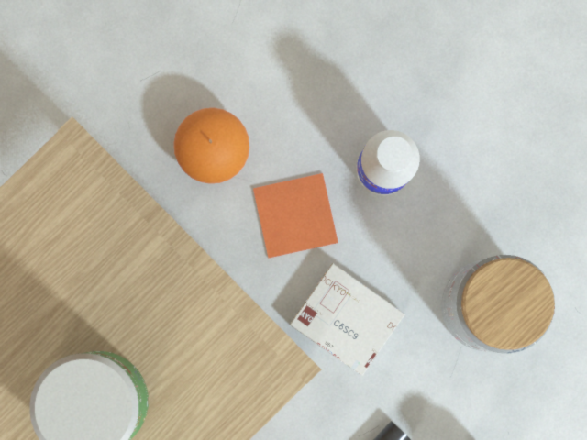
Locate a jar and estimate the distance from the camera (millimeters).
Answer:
[498,304], 1414 millimeters

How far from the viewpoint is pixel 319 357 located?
1.555 meters

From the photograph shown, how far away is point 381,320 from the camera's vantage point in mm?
1532

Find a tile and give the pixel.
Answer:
[295,215]

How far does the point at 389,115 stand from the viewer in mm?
1571

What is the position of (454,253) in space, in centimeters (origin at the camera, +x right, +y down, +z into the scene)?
(15.1, 3.1, 156.4)

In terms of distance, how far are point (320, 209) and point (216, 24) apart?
0.200 metres

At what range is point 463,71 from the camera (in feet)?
5.167

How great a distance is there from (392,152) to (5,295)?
1.217ft

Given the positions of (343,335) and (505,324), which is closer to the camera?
(505,324)

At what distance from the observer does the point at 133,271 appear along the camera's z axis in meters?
1.248

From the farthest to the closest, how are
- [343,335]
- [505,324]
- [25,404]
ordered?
[343,335] → [505,324] → [25,404]

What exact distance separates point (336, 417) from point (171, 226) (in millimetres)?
374

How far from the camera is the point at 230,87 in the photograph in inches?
61.79

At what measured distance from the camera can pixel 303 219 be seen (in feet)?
5.114

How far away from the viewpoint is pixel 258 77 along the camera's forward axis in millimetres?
1571

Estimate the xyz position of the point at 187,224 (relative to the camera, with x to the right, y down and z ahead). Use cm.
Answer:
(-9.9, 0.4, 156.1)

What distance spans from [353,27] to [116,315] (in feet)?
1.498

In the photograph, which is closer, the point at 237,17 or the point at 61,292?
the point at 61,292
